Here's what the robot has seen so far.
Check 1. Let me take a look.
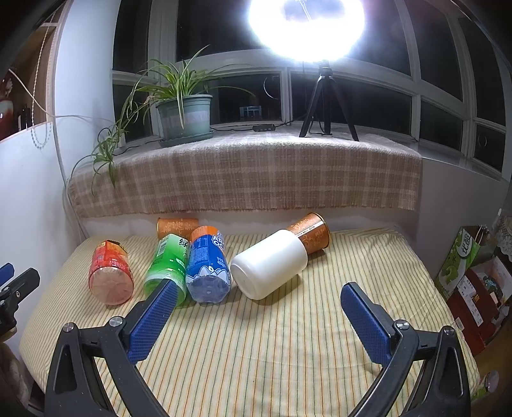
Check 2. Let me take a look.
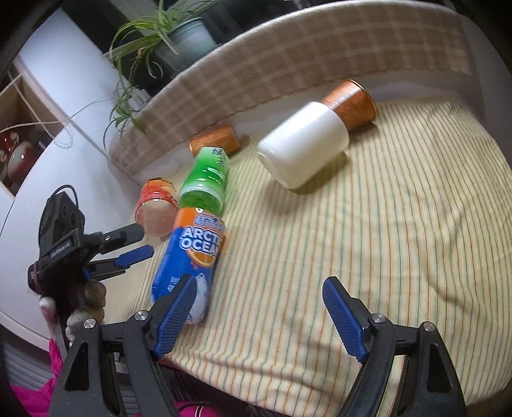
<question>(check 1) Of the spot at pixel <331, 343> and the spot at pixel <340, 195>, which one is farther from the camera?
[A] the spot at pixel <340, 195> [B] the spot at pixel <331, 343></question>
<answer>[A]</answer>
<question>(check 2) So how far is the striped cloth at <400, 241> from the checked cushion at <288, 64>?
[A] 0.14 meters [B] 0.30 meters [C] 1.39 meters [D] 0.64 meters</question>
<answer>[B]</answer>
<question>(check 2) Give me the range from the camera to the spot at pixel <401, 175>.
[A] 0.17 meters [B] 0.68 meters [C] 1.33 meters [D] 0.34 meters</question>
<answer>[A]</answer>
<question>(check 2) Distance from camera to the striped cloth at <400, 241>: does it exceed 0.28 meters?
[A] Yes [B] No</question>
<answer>[B]</answer>
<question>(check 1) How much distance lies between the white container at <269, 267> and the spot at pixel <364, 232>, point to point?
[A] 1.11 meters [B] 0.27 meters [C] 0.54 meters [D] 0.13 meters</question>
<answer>[B]</answer>
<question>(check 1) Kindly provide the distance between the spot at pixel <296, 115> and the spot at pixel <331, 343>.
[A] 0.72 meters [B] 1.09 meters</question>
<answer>[B]</answer>
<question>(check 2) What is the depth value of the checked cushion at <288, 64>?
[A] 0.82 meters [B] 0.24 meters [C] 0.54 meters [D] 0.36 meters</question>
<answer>[B]</answer>
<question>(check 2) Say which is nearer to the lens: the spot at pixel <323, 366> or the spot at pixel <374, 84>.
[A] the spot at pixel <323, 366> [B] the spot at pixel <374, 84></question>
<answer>[A]</answer>
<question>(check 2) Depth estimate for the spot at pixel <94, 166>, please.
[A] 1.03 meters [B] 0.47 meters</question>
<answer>[B]</answer>
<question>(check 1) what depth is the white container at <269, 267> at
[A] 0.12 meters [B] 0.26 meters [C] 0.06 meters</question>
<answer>[B]</answer>
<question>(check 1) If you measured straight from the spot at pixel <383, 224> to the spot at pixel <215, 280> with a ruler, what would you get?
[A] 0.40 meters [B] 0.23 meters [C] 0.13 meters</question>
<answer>[A]</answer>
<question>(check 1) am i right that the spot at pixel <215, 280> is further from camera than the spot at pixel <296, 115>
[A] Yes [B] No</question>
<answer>[B]</answer>
